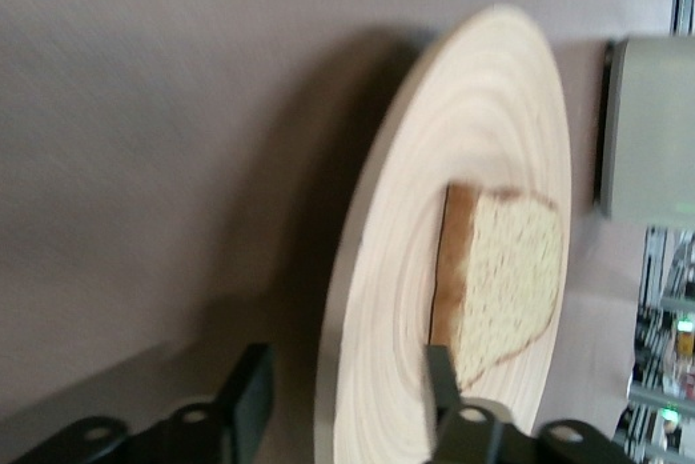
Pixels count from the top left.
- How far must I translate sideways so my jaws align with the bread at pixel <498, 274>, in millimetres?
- About 83 millimetres right.
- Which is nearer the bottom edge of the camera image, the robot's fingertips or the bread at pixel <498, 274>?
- The robot's fingertips are closer to the bottom edge than the bread at pixel <498, 274>.
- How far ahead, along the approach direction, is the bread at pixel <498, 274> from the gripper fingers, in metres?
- Around 0.152 metres forward.
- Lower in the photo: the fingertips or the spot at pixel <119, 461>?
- In the photo, the spot at pixel <119, 461> appears lower than the fingertips.
